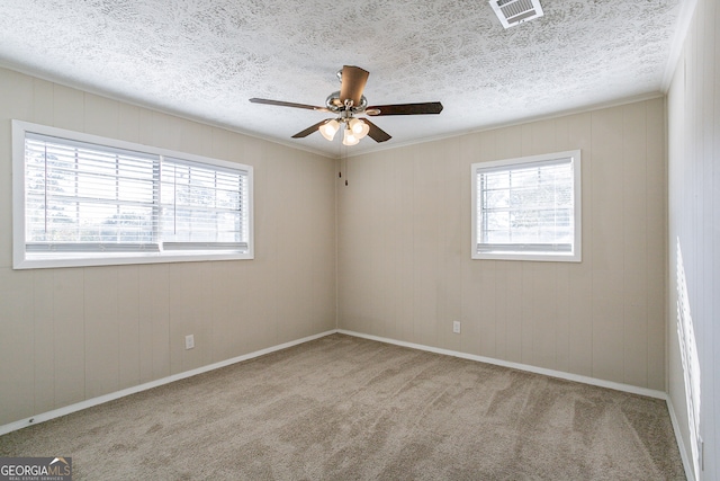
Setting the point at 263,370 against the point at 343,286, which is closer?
the point at 263,370

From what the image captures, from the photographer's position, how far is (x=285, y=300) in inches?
179

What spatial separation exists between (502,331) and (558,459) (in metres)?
1.71

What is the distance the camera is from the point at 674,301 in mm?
2633

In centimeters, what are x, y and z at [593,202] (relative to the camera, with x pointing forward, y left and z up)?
(332, -211, 35)

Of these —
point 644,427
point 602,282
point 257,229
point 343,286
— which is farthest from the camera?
point 343,286

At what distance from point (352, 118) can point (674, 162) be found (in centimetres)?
231

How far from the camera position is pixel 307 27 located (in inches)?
83.0

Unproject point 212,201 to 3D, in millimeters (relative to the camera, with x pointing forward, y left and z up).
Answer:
(3865, 1557, 414)

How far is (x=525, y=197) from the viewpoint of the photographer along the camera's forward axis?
3.74 meters

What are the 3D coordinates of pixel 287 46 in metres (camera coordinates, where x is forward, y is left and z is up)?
(2.32, 0.46, 1.22)

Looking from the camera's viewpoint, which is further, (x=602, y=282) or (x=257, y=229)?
(x=257, y=229)

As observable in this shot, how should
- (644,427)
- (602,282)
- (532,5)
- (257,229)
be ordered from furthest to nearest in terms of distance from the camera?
(257,229), (602,282), (644,427), (532,5)

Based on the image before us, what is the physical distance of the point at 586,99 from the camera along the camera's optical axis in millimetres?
3178

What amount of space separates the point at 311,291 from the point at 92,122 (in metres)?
2.94

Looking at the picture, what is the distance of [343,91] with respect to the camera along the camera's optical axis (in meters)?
2.34

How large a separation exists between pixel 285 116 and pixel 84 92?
1.61 m

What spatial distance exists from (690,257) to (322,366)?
10.2ft

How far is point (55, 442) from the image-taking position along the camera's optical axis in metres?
2.38

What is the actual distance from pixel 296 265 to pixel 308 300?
0.52 metres

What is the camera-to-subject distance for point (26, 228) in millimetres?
2639

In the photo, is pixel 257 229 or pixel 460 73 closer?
pixel 460 73

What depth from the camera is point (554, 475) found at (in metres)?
2.04
